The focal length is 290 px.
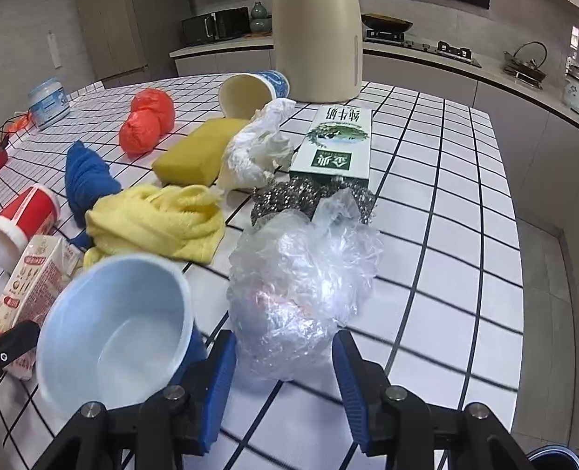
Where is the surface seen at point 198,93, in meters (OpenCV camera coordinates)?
(-0.169, -0.274, 0.480)

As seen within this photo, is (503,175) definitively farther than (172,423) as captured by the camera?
Yes

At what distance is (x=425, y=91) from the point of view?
1261 mm

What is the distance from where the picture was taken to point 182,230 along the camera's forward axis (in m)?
0.18

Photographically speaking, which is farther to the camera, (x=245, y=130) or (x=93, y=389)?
(x=245, y=130)

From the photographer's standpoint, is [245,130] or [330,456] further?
[245,130]

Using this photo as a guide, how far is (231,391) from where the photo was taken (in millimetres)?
122

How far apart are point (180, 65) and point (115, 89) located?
1.43 meters

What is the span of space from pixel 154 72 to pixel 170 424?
2.43 m

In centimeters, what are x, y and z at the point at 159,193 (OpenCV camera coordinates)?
(-9.2, -3.1, 18.7)

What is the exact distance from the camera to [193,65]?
1791mm

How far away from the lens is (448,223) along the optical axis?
0.19 meters

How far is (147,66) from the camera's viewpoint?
172.5 centimetres

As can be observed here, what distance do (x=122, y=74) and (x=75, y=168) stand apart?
7.844 ft

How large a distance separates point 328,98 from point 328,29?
4.06 inches

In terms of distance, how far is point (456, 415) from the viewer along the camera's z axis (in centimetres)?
6.2

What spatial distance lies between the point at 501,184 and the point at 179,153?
0.32 metres

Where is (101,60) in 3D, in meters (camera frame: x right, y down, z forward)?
(-1.618, -1.609, 1.769)

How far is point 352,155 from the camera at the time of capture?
197 millimetres

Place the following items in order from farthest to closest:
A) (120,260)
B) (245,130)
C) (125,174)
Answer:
(125,174) → (245,130) → (120,260)

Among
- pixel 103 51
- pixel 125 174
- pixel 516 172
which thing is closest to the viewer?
pixel 125 174

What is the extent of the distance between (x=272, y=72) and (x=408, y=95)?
0.23 metres

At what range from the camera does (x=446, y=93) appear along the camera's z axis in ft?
3.95
